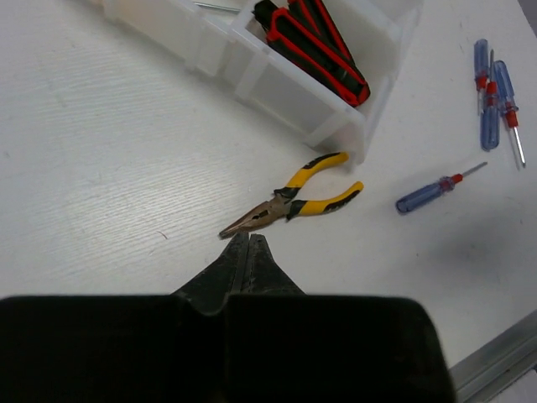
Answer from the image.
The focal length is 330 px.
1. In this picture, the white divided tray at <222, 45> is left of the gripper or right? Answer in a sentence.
To grasp the white divided tray at <222, 45>, the jaws have to slide left.
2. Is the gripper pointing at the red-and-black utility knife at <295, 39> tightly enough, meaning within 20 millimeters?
nope
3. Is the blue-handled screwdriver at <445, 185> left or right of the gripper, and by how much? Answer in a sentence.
Measured left/right from the fingertips, the blue-handled screwdriver at <445, 185> sits 225 millimeters right.
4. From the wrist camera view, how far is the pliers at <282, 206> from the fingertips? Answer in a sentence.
The separation between the fingertips and the pliers at <282, 206> measures 181 millimeters.
